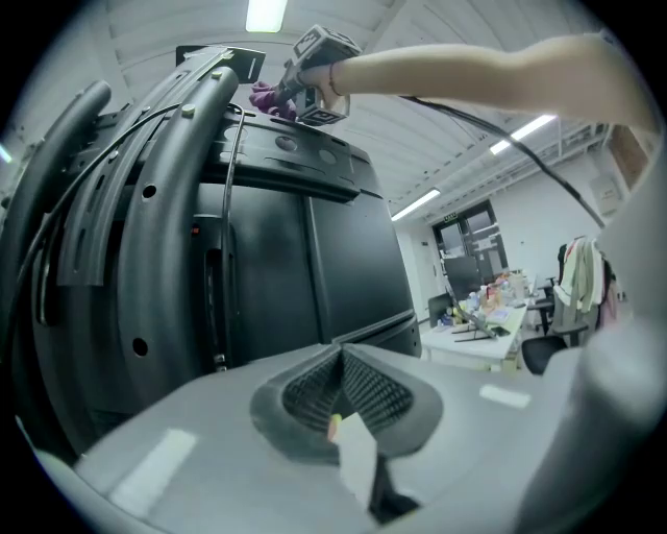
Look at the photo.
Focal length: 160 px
(1) Tell me how much more distant the spot at column 435, row 306 is than the screen at column 344, row 250. A rough figure will do.
Solution: 79 centimetres
(2) distance from camera to the spot at column 387, row 147? A rough figure will do.
Solution: 173 centimetres
(3) depth from camera for the spot at column 351, row 249
A rough figure will do.
Solution: 31 centimetres
(4) What's the z-distance of the spot at column 354, row 159 from the camera? A rough figure will do.
Solution: 42 centimetres
(5) Find the depth of the spot at column 373, row 132. A rough figure will do.
Solution: 150 centimetres
(6) Which of the spot at column 367, row 150 and the spot at column 402, row 348 is at the front, depth-wise?
Solution: the spot at column 402, row 348
